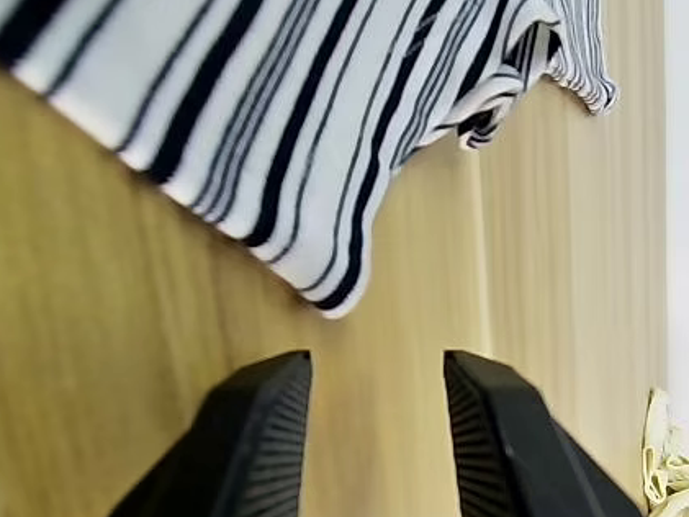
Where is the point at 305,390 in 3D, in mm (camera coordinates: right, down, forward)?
(-7, 24, 88)

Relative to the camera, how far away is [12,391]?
2.90 inches

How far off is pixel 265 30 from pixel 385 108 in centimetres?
3.6

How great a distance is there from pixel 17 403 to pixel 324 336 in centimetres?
6.7

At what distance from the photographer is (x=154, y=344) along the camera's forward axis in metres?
0.089

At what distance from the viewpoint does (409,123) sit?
0.440ft

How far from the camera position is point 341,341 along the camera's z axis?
128 millimetres

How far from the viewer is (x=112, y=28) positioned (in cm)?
8.8

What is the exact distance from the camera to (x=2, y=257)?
0.075 metres

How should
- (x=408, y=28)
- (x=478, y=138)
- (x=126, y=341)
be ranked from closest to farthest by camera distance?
(x=126, y=341)
(x=408, y=28)
(x=478, y=138)

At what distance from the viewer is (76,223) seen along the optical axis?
8.2 centimetres

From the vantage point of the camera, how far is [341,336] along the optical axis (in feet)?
0.419

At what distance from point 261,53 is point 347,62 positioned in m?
0.024

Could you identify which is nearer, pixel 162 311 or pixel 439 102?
pixel 162 311

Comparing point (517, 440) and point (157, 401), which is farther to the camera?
point (157, 401)

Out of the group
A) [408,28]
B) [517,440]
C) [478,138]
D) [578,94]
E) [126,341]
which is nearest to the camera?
[517,440]

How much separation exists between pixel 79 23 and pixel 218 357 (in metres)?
0.062

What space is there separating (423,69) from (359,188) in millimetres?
40

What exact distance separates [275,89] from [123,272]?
46mm

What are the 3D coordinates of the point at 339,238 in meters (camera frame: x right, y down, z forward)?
(-0.001, -0.004, 0.115)

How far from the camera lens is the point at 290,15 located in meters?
0.105

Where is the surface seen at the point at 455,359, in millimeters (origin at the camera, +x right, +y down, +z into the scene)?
(19, 18, 86)
